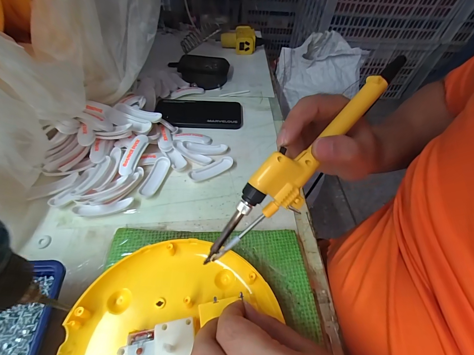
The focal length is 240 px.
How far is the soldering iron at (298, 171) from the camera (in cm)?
19.6
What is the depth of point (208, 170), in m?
0.352
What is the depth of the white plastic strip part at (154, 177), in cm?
34.2
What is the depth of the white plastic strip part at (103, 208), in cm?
30.5
